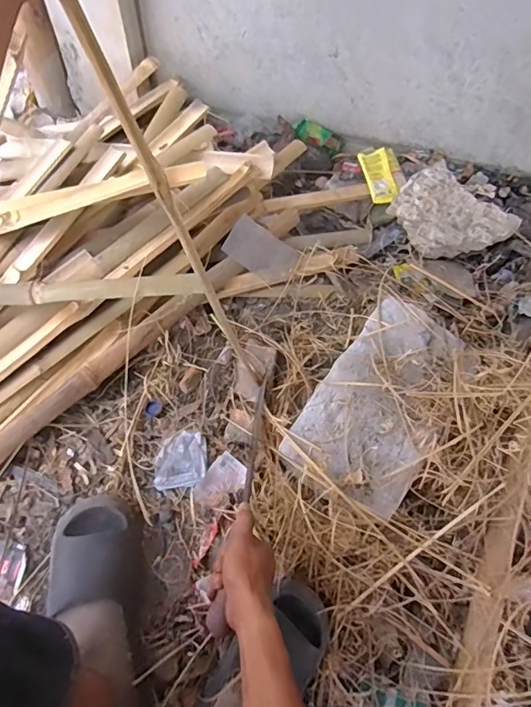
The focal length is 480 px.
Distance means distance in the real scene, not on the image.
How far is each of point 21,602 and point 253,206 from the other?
0.767 metres

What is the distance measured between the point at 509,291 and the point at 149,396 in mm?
737

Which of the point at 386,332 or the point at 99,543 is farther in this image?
the point at 386,332

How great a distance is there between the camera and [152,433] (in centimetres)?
80.2

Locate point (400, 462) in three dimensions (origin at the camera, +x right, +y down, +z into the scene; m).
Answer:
(0.200, 0.161, 0.701)

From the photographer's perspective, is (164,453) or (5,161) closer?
(164,453)

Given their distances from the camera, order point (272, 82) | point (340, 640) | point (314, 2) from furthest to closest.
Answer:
1. point (272, 82)
2. point (314, 2)
3. point (340, 640)

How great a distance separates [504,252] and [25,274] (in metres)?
0.923

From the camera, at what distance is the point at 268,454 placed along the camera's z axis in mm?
768

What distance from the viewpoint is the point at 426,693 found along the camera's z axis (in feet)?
2.018

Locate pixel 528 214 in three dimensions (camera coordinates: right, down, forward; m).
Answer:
(0.550, -0.291, 1.001)

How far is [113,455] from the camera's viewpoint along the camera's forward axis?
2.540 feet

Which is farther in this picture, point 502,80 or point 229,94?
point 229,94

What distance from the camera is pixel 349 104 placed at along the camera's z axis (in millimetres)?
1028

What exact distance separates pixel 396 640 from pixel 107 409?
1.874 feet

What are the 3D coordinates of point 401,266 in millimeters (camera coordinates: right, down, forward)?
(281, -180, 988)

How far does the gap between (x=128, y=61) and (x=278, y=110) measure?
335mm

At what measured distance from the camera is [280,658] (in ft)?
1.483

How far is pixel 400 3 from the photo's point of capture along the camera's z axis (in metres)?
0.859

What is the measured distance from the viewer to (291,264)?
959mm

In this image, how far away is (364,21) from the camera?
897 mm

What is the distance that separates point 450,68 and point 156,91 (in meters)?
0.605

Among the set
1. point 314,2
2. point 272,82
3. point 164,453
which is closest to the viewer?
point 164,453
